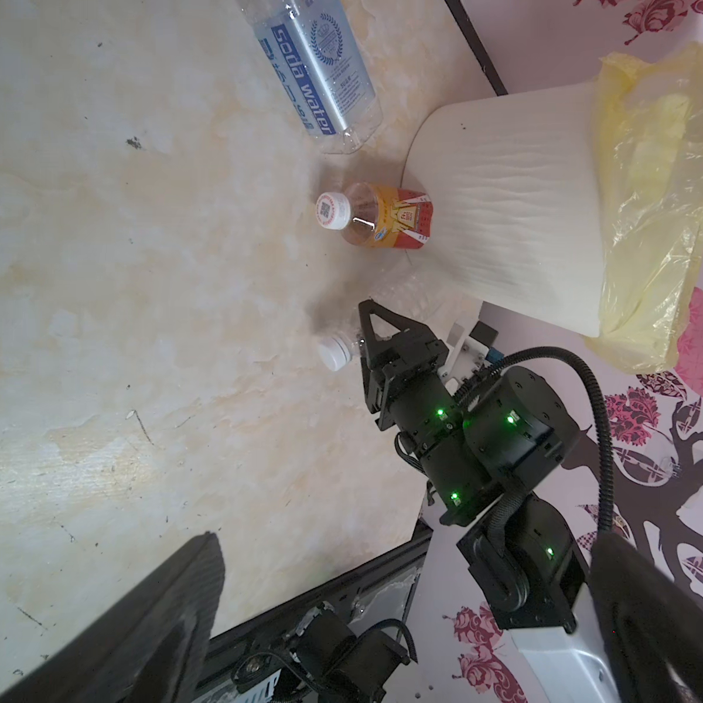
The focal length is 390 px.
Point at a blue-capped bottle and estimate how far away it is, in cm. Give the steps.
Pixel: (304, 33)
Edge pixels: (282, 83), (356, 43)
Apparent size = √((356 - 282)² + (83 - 43)²) = 84 px
Real size ≈ 6.4 cm
Distance = focal length × real size / apparent size = 390 × 6.4 / 84 = 29.7 cm
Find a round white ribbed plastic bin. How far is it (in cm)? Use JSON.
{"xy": [499, 159], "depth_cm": 38.6}
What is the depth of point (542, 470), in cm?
28.0
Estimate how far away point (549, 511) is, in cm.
31.6
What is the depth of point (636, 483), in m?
0.611
